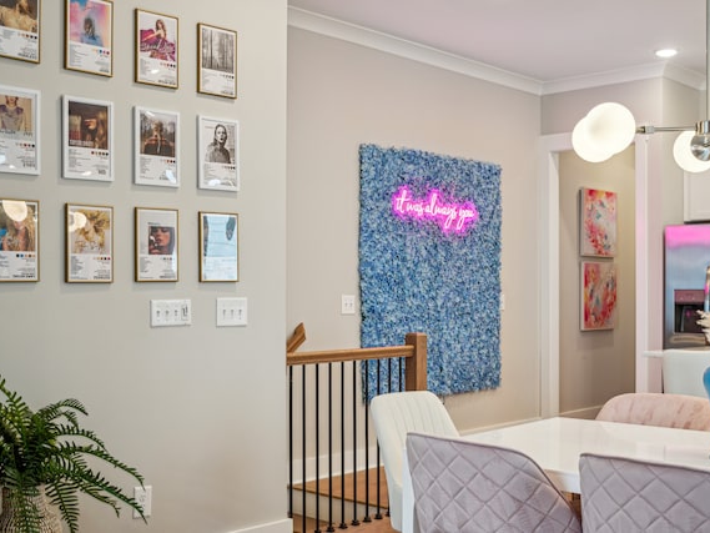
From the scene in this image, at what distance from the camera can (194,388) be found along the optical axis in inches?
146

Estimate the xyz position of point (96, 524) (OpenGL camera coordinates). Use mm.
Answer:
(-969, -969, -3393)

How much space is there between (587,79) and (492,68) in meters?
0.74

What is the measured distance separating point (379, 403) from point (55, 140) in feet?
5.00

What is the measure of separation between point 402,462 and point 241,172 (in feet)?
4.76

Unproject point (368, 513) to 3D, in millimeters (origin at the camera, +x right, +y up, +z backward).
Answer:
(70, -1263, -4609)

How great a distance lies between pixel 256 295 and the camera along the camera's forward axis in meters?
3.93

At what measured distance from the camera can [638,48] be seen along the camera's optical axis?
18.6 ft

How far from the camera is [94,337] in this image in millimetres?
3409

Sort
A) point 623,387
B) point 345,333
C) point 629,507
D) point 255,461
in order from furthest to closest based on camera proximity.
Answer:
point 623,387 > point 345,333 > point 255,461 > point 629,507

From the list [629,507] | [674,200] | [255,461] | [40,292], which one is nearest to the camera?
[629,507]

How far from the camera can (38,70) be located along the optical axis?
3.27m

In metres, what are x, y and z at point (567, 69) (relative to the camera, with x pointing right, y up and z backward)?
(1.48, 1.38, -6.28)

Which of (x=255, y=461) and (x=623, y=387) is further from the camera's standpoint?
(x=623, y=387)

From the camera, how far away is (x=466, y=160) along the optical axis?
19.9 feet

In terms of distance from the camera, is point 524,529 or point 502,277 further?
point 502,277

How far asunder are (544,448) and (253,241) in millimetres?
1645

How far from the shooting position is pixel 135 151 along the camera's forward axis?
3515 millimetres

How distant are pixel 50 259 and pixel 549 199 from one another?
4.28 m

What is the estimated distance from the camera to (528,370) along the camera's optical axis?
670cm

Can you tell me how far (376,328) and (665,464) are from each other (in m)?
3.41

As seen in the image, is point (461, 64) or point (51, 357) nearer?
point (51, 357)

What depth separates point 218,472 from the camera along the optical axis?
379 cm
